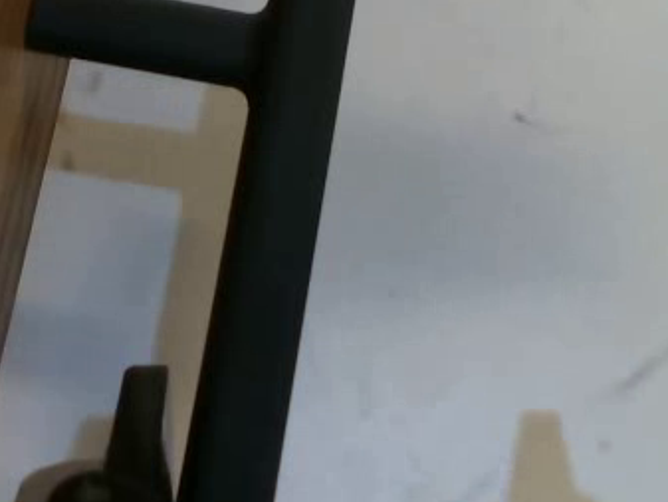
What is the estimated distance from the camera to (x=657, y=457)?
10.47 inches

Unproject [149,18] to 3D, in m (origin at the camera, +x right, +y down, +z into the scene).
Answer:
(-0.028, -0.036, 0.182)

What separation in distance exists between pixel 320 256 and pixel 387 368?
28 millimetres

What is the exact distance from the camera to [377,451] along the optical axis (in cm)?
26.1

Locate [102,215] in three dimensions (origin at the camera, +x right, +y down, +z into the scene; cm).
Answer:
(-5.2, -0.8, 26.7)

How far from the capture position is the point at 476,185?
27.6 cm

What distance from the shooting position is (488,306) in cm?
27.0

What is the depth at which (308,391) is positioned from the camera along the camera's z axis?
10.33 inches

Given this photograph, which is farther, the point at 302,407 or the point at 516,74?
the point at 516,74

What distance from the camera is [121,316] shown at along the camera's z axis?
0.262 meters

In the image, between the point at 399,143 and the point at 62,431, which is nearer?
the point at 62,431

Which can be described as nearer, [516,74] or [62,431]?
[62,431]

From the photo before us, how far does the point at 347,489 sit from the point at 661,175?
0.100 meters

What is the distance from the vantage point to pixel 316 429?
0.855ft

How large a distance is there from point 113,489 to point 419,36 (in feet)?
0.589

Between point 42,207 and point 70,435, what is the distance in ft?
0.168

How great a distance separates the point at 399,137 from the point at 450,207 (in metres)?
0.020

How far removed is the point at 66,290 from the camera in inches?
10.33

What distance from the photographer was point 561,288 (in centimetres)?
27.3

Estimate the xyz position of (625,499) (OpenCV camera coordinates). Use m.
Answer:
(0.060, 0.052, 0.264)

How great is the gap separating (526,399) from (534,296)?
23 mm
